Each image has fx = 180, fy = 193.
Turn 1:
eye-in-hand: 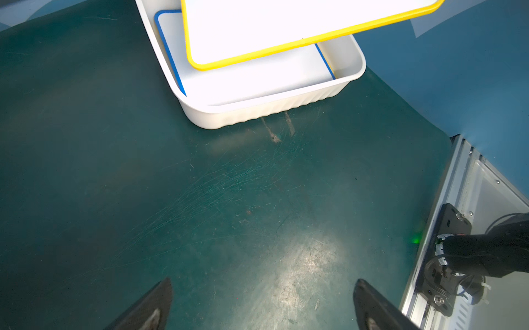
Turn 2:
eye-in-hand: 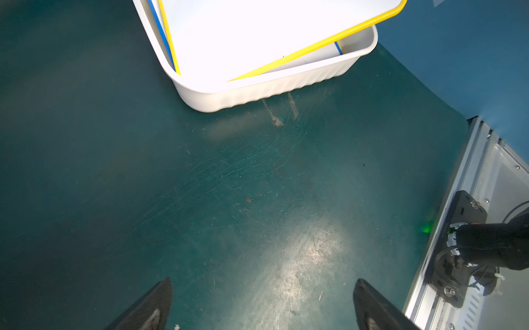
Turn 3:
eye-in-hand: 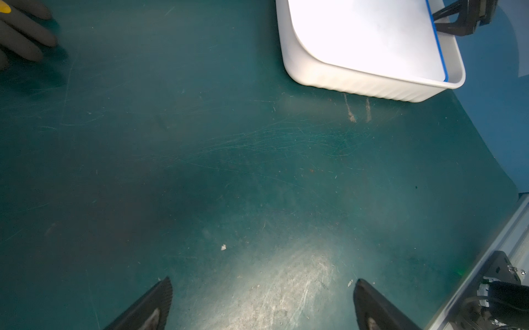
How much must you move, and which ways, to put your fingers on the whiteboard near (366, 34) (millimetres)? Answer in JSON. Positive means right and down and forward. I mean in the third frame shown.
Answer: {"right_mm": 189, "down_mm": -151, "forward_mm": 343}
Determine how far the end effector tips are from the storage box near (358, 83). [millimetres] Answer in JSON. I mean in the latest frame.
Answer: {"value_mm": 329}
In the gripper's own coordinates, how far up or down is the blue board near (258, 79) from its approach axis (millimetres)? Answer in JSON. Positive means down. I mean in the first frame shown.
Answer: {"down_mm": -83}
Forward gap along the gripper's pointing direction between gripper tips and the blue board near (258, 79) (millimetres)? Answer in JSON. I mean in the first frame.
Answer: {"value_mm": 307}
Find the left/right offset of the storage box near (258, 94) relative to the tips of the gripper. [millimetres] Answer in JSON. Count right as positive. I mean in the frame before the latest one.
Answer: {"right_mm": -5}
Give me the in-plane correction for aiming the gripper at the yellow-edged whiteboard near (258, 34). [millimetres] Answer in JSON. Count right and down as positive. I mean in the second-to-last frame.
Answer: {"right_mm": -5, "down_mm": -141}
